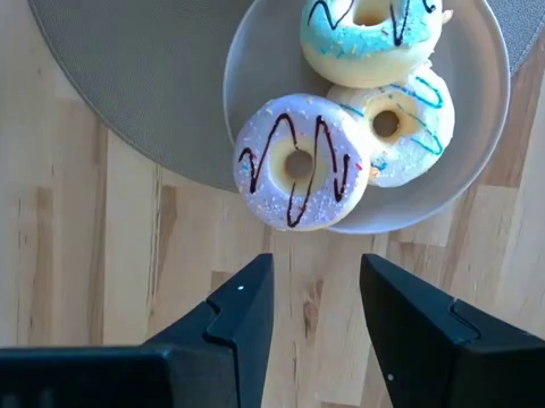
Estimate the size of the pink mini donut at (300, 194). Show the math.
Physical size ≈ 8.2 cm
Edge pixels: (302, 94), (302, 230)
Apparent size = 230 - 94 = 136 px
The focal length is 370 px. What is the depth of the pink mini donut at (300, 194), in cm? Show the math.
Depth = focal length · physical size / apparent size = 370 · 8.2 / 136 = 22.3 cm
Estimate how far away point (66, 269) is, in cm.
30.7
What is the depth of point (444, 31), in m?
0.25
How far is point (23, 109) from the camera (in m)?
0.28
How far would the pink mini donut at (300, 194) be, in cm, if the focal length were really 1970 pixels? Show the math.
Depth = focal length · physical size / apparent size = 1970 · 8.2 / 136 = 118.8 cm
